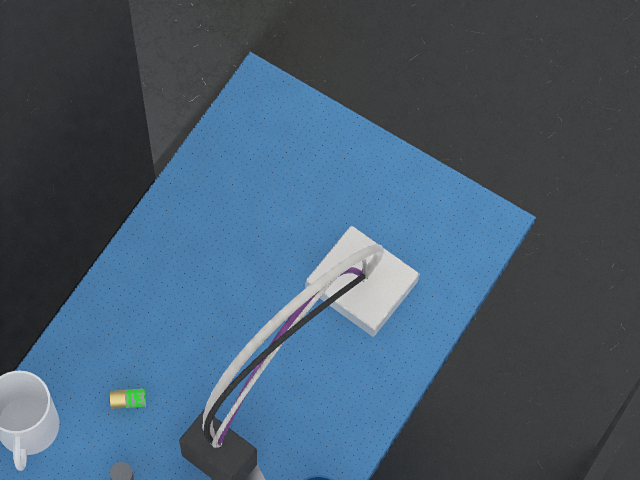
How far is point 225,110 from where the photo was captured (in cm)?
274.3

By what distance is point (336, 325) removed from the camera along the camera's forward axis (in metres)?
2.62

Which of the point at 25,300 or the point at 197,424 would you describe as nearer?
the point at 197,424

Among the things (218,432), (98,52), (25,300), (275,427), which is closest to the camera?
(218,432)

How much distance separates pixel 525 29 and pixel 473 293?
4.009 feet

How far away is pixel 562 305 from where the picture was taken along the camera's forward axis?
349.8 centimetres

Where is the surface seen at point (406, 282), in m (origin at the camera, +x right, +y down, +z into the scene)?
(0.127, 0.062, 2.605)

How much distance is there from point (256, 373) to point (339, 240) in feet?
1.32

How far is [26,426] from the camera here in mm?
2543

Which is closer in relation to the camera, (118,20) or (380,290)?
(380,290)

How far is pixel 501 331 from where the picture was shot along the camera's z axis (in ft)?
11.40

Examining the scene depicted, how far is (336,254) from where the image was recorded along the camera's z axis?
2619mm

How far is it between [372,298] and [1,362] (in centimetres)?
100.8

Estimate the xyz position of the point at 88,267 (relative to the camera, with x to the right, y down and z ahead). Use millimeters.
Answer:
(-455, 54, 3500)

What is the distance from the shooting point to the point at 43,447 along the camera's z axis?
252.5 centimetres

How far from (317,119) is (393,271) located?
0.29 metres

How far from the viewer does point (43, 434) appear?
2.48m
